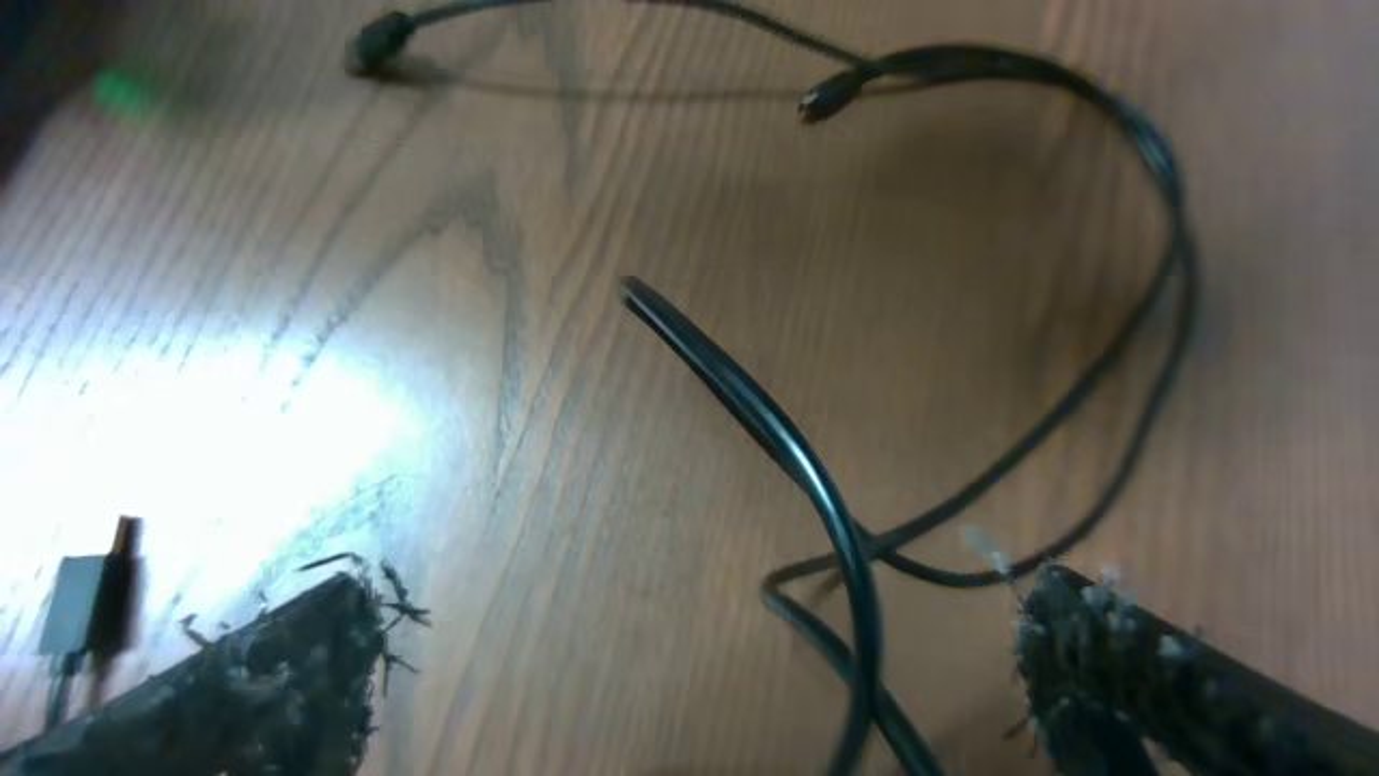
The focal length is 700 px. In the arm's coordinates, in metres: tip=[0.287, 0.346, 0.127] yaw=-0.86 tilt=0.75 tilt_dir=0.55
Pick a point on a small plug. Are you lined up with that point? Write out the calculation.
Small plug: pixel (380, 42)
Spot straight below the gripper: (620, 623)
Offset right in the image: about -0.099 m
Offset up in the image: about 0.207 m
Image right, in the arm's axes = (cos(yaw), sin(yaw)) = (cos(-0.86), sin(-0.86)) = (0.652, -0.758)
Image up, in the arm's axes = (-sin(yaw), cos(yaw)) = (0.758, 0.652)
Move = offset right * image right + offset up * image up = -0.099 * (0.652, -0.758) + 0.207 * (0.758, 0.652) = (0.092, 0.210) m
New position = tip + move = (0.287, 0.346) + (0.092, 0.210) = (0.379, 0.556) m
Length of the move = sqrt(0.092^2 + 0.210^2) = 0.229 m
Lined up (within 0.02 m)? 0.229 >= 0.02, so no
